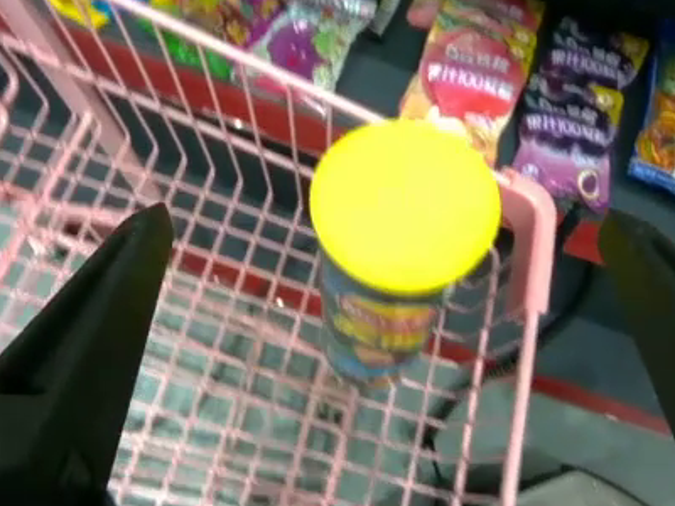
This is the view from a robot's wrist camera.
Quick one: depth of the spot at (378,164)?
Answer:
8.1 in
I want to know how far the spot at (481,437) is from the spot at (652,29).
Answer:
28.8 in
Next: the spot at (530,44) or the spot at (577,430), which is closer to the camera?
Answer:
the spot at (530,44)
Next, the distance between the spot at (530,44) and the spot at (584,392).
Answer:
26.6 in
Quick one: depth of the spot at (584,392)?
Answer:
39.8 in
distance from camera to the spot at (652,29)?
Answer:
25.6 in
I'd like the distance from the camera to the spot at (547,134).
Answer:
22.7 in
